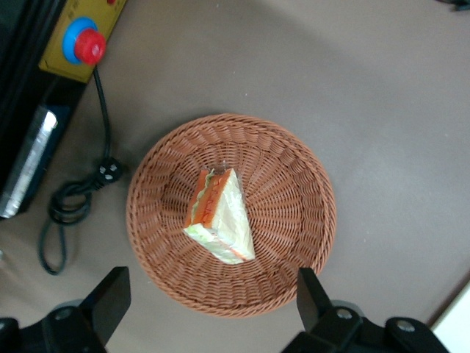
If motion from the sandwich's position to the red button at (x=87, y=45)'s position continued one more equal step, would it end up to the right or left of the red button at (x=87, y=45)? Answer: left
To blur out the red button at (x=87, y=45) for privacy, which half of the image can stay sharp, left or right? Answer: right
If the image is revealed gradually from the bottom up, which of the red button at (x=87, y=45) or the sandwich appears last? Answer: the red button
